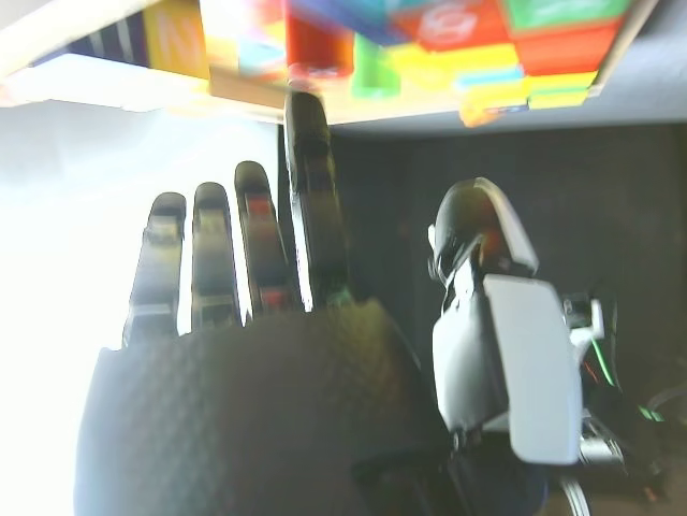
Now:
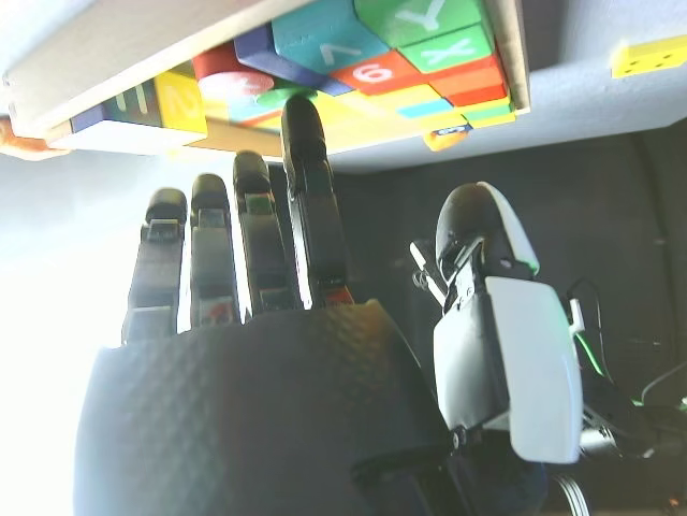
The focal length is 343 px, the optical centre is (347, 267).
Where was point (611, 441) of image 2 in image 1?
[619, 458]
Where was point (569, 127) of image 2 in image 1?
[615, 110]
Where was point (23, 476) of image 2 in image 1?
[3, 437]
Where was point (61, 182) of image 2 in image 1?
[43, 123]
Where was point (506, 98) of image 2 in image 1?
[594, 72]
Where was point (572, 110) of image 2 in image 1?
[629, 92]
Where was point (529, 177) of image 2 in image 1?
[557, 161]
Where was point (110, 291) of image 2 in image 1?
[97, 250]
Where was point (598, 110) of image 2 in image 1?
[657, 95]
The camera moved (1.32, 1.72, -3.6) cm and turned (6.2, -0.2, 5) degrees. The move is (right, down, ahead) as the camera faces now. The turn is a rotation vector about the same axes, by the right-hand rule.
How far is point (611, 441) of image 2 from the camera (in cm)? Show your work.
In image 1: (619, 458)
Lens distortion: too large to triangulate
Estimated depth ≈ 34.3 cm
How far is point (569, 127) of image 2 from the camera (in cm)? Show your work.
In image 1: (615, 110)
Lens distortion: too large to triangulate
Estimated depth ≈ 50.7 cm
